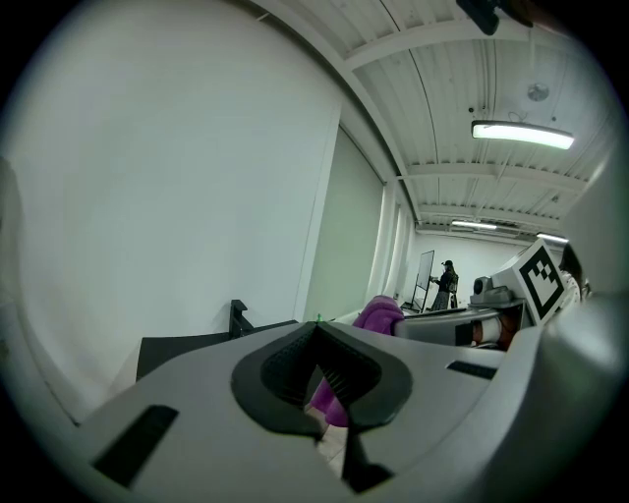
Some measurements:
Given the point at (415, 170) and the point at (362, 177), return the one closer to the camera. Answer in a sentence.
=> Between the point at (415, 170) and the point at (362, 177), the one closer to the camera is the point at (362, 177).
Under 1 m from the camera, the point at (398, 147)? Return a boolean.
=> False
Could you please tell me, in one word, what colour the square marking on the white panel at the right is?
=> Black
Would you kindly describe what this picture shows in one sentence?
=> A wide-angle view past a grey and black gripper shows a purple object, a white wall, a panel with a black-and-white square marker, and a person in dark clothing in the background of a bright room with a white beamed ceiling.
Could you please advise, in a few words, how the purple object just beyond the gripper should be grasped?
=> Gently, with a light, steady grip.
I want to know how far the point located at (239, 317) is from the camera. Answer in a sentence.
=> The point located at (239, 317) sits 0.57 m from the camera.
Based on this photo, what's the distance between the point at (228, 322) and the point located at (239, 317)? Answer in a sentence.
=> The 3D distance between the point at (228, 322) and the point located at (239, 317) comes to 0.11 m.
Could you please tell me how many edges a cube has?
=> A cube has twelve edges.
